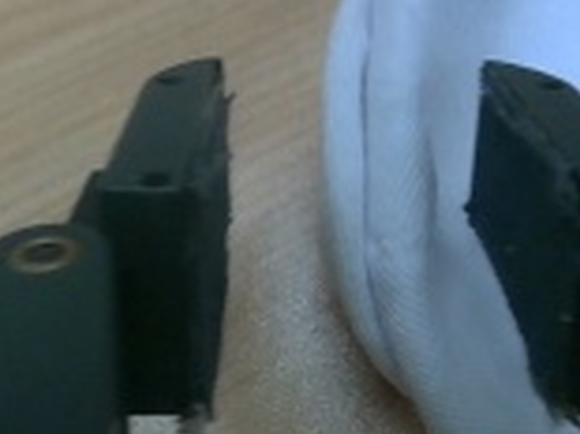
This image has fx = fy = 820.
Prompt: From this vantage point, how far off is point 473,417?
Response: 10 cm

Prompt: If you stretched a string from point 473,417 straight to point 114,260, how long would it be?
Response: 5 cm

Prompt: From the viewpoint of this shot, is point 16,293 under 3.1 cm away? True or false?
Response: false

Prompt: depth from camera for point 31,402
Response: 6 cm

